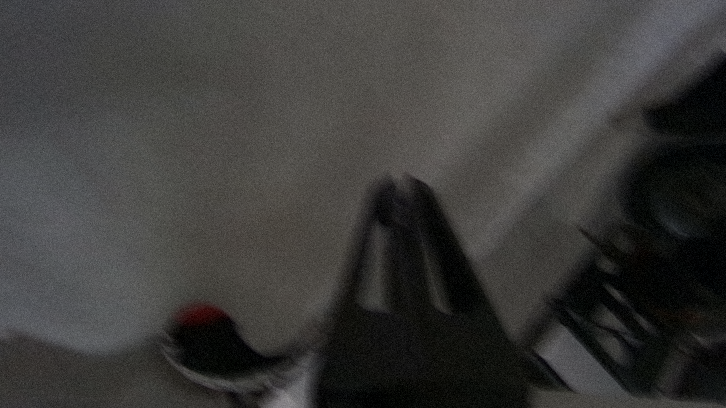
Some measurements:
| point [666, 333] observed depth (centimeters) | 49 |
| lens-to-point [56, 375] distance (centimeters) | 97 |
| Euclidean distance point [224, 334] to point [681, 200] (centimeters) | 137 |
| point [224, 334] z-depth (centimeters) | 82 |
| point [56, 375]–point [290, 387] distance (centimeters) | 59 |
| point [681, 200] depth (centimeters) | 125 |
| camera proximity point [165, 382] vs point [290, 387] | point [290, 387] |
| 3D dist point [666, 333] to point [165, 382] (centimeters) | 106 |
